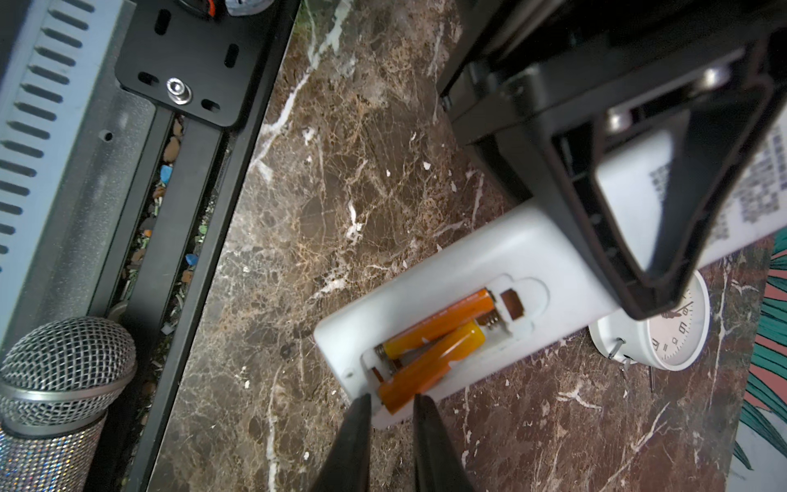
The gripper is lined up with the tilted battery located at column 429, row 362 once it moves 0.6 inches to the right and 0.4 inches up.
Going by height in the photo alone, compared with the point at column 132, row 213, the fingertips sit lower.
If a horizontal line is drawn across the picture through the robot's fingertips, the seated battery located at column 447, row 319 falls above it.
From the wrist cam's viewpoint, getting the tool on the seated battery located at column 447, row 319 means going up.
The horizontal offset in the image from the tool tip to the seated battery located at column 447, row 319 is 0.9 inches to the right.
